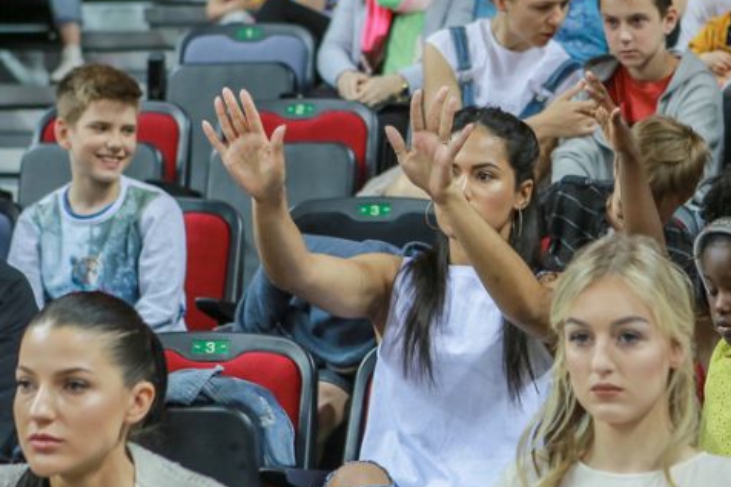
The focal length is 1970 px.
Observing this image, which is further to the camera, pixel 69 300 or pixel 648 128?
pixel 648 128

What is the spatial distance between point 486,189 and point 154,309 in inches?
51.8

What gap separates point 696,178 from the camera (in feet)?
13.5

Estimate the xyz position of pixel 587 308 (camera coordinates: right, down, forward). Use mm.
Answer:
(312, 91, 2760)

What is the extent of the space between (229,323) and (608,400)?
2.05 m

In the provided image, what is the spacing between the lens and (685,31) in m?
6.03

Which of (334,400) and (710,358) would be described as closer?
(710,358)

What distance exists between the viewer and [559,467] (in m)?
2.76

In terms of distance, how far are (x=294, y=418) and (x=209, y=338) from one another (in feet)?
0.78

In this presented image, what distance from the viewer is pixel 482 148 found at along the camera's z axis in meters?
3.69

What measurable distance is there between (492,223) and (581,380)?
0.98 meters

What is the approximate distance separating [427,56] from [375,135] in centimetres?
35

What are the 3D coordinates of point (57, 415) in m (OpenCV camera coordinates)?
(-0.44, 0.25, 2.89)

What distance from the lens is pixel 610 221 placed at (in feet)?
13.4

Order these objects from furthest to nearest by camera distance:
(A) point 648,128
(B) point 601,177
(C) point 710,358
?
1. (B) point 601,177
2. (A) point 648,128
3. (C) point 710,358

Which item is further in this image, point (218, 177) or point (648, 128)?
point (218, 177)

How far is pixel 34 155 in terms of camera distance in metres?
5.77

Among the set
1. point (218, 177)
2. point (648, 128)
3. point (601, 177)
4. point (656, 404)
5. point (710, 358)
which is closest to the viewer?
point (656, 404)

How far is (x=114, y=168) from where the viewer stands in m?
4.85

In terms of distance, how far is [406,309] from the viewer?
372 cm

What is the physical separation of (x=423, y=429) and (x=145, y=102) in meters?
2.71

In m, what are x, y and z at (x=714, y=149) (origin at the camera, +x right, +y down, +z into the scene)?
(0.88, -0.24, 4.93)

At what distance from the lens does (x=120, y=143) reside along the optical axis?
191 inches
